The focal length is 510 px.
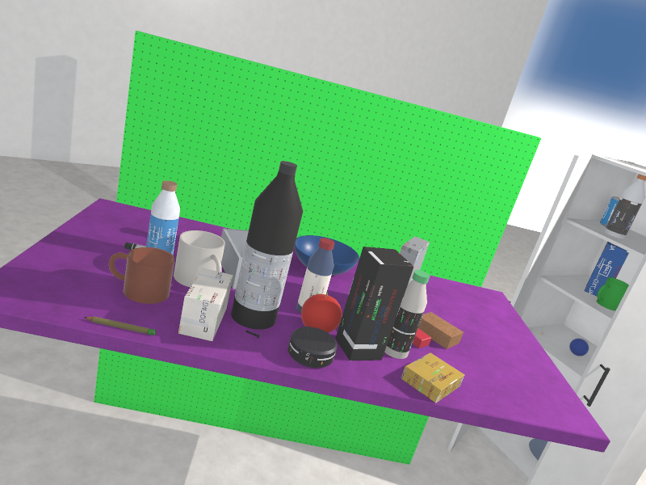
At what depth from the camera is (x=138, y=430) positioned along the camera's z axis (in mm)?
1733

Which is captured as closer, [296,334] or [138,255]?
[296,334]

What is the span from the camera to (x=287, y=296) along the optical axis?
1114 millimetres

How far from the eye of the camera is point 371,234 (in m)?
1.57

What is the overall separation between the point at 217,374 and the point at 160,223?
2.790ft

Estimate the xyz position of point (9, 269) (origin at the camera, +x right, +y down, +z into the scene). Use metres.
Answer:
(-0.574, 0.049, 0.940)

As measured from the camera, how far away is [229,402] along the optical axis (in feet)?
5.91

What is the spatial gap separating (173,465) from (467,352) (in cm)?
107.1

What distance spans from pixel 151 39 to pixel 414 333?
103.2 cm

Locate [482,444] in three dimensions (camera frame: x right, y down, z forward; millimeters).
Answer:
(656, 832, 2114)

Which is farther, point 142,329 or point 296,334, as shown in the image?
point 296,334

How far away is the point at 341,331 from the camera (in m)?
0.98

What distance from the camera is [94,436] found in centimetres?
166.3

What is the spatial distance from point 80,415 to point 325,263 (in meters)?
1.21

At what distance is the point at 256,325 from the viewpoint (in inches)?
37.73

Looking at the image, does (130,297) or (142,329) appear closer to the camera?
(142,329)

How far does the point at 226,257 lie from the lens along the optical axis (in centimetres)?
114.3
